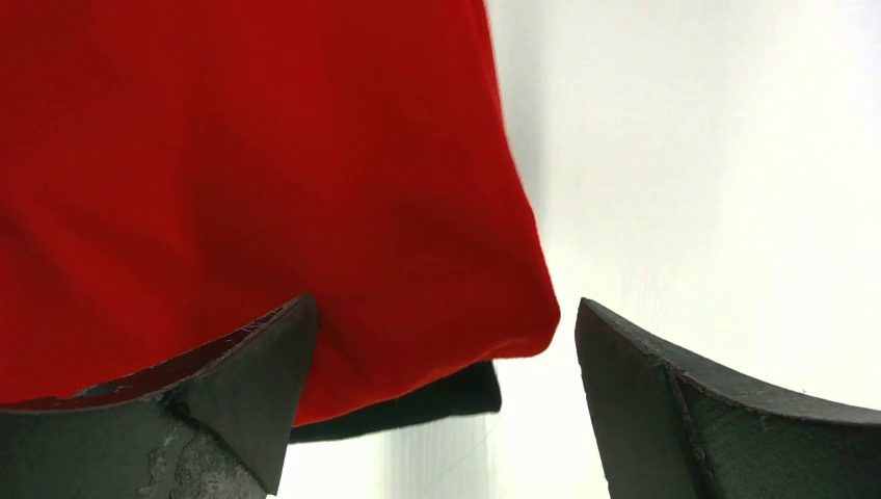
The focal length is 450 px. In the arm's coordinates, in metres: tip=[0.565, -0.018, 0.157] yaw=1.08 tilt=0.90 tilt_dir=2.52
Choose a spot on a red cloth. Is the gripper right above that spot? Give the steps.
Red cloth: at (255, 156)
Spot straight below the gripper: (431, 297)
Error right in the picture ≈ -0.069 m
Error up in the picture ≈ 0.054 m
Picture right, in the arm's axes = (cos(yaw), sin(yaw)) = (cos(1.08), sin(1.08)) = (0.471, 0.882)
Picture up, in the arm's axes = (-sin(yaw), cos(yaw)) = (-0.882, 0.471)
Move = error right * picture right + error up * picture up = -0.069 * (0.471, 0.882) + 0.054 * (-0.882, 0.471) = (-0.080, -0.035) m
Goal = tip + move = (0.565, -0.018) + (-0.080, -0.035) = (0.485, -0.053) m
Distance to move = sqrt((-0.080)^2 + (-0.035)^2) = 0.087 m
Lined up (within 0.02 m)? 0.087 >= 0.02, so no
